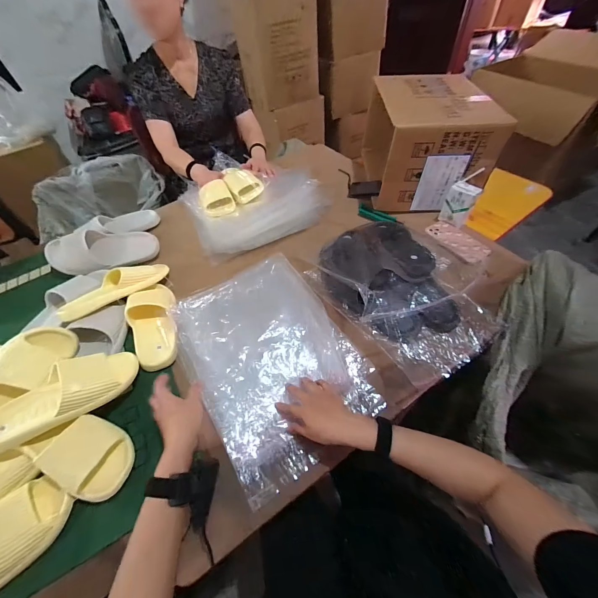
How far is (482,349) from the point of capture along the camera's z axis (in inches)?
21.88

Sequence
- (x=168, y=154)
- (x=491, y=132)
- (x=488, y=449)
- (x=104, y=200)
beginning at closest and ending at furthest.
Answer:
(x=488, y=449) → (x=491, y=132) → (x=168, y=154) → (x=104, y=200)

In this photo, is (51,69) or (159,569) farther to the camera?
(51,69)

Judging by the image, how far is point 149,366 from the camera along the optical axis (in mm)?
586

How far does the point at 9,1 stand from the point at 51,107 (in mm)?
443

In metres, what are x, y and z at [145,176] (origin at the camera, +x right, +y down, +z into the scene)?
(-0.630, -0.501, 1.130)

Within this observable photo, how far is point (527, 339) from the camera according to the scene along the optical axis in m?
0.55

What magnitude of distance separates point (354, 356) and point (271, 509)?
0.29 m

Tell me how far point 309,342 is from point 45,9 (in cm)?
231.5

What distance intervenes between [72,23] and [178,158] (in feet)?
4.70

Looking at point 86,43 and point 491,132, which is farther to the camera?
point 86,43

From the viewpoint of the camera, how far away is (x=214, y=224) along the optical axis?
31.94 inches

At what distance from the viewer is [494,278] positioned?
0.64 meters

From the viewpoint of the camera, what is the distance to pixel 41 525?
426mm

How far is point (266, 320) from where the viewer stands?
0.63 meters

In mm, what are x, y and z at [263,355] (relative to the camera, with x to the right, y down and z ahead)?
(-75, 118, 579)

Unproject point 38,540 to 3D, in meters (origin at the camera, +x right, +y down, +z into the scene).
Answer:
(-0.394, 0.365, 0.417)

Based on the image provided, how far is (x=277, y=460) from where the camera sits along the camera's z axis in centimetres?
48.3

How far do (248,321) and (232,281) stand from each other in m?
0.13

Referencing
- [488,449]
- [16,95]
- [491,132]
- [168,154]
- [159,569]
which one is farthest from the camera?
[16,95]

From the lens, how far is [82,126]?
5.378ft

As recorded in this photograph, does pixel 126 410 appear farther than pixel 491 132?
No

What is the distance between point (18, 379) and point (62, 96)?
2009 mm
